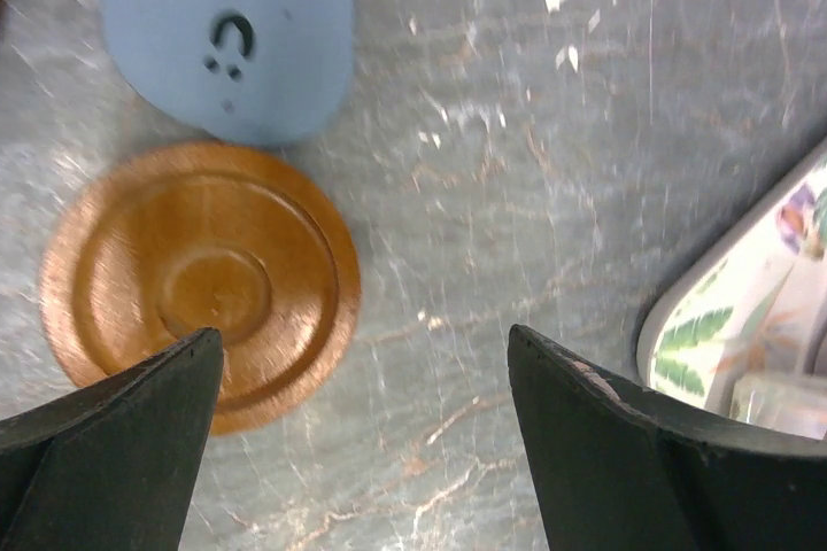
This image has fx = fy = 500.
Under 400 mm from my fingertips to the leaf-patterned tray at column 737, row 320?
Yes
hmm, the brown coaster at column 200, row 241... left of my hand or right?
left
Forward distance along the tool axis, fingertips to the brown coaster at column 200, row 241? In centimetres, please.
4.0
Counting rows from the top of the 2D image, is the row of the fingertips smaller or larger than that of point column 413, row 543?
Smaller
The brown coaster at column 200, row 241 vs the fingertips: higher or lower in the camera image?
Higher
